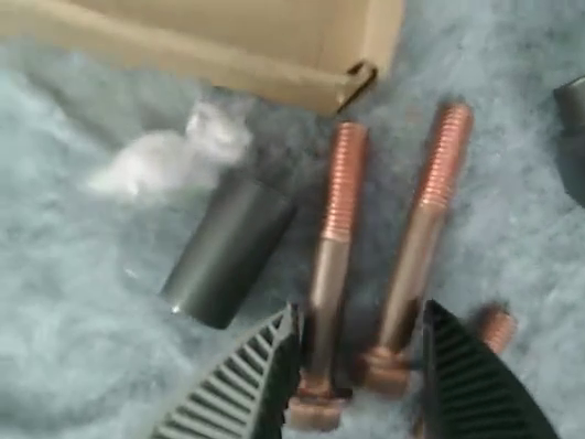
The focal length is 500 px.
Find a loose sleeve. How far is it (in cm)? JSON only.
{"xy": [221, 247], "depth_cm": 11.3}
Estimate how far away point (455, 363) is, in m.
0.10
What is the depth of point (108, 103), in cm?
12.2
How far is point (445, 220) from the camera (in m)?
0.13
